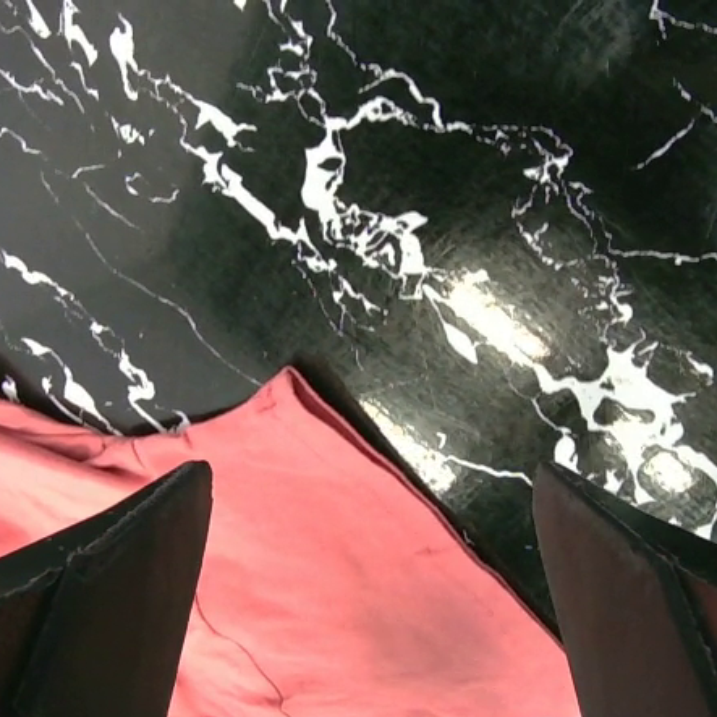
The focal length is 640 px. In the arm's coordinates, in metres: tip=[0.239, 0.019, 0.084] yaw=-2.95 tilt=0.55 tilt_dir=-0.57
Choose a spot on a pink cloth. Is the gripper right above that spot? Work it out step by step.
Pink cloth: pixel (350, 630)
Where the gripper would land: (463, 354)
Error right in the image ≈ -0.047 m
Error up in the image ≈ -0.154 m
Image right, in the arm's axes = (cos(yaw), sin(yaw)) = (cos(-2.95), sin(-2.95)) = (-0.982, -0.190)
Image up, in the arm's axes = (-sin(yaw), cos(yaw)) = (0.190, -0.982)
Move = error right * image right + error up * image up = -0.047 * (-0.982, -0.190) + (-0.154) * (0.190, -0.982) = (0.017, 0.160) m
Goal = tip + move = (0.239, 0.019) + (0.017, 0.160) = (0.256, 0.179) m
Distance to move = sqrt(0.017^2 + 0.160^2) = 0.161 m
Lined up (within 0.02 m)? 0.161 >= 0.02, so no
